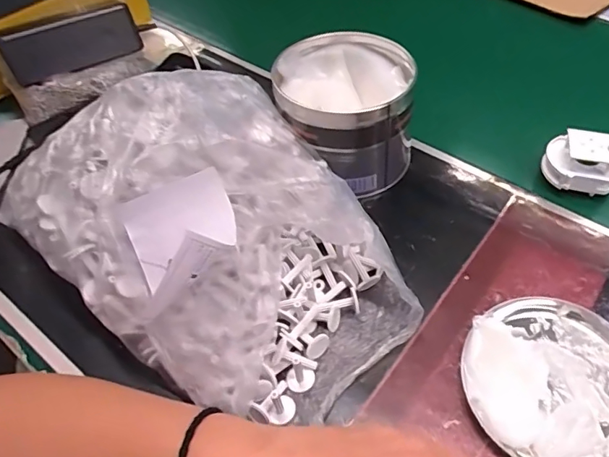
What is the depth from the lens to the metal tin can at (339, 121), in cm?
46.8
